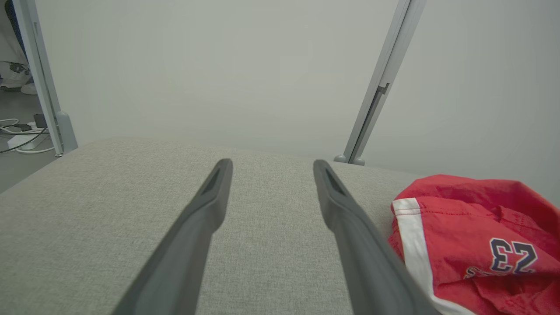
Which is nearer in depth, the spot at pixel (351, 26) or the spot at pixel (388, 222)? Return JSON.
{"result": "spot at pixel (388, 222)"}
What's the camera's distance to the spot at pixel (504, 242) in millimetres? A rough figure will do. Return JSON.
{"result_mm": 177}
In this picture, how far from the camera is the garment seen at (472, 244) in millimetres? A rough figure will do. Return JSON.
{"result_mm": 185}
